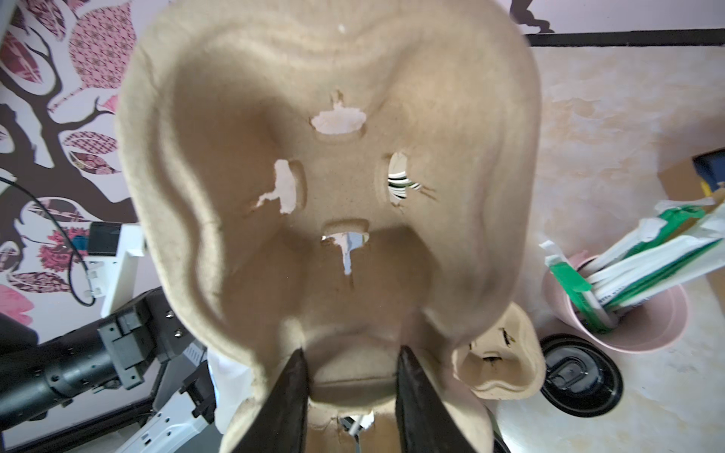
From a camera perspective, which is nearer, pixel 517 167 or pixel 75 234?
pixel 517 167

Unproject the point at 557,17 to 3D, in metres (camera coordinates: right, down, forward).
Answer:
(0.360, -0.322, 0.443)

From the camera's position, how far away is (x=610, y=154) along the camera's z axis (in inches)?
14.96

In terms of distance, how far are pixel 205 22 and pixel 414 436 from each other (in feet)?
0.357

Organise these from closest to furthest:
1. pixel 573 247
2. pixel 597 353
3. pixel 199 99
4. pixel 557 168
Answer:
1. pixel 199 99
2. pixel 597 353
3. pixel 573 247
4. pixel 557 168

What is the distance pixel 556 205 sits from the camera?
0.395 metres

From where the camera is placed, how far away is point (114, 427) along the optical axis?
0.619m

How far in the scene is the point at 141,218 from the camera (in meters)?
0.066

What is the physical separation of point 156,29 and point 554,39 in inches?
24.61

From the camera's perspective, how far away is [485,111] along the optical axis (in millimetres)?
66

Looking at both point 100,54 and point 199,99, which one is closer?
point 199,99

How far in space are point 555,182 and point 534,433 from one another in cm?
34.5

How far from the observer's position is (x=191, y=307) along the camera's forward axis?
7.4cm

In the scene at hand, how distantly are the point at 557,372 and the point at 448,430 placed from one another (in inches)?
16.11

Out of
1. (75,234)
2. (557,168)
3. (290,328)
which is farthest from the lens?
(75,234)

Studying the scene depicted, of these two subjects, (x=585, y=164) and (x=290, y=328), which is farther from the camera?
(x=585, y=164)

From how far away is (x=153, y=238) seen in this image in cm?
6.8

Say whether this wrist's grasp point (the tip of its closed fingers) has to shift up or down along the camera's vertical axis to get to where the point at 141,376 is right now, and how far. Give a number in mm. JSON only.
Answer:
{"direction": "down", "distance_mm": 89}

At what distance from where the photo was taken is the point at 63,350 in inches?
9.19

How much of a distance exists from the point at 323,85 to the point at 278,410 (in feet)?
0.261

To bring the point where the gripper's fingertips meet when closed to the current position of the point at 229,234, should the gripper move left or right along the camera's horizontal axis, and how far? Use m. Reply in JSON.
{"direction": "left", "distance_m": 0.038}

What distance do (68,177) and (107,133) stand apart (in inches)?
3.93

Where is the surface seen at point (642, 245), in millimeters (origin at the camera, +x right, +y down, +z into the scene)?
(266, 27, 232)

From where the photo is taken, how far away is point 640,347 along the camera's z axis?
25.6 centimetres

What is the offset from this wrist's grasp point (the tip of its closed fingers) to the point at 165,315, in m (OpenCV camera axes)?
(-0.189, 0.045, 0.165)

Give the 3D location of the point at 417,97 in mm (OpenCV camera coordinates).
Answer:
(19, -33, 76)

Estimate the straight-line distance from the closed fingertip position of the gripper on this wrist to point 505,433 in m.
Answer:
0.432
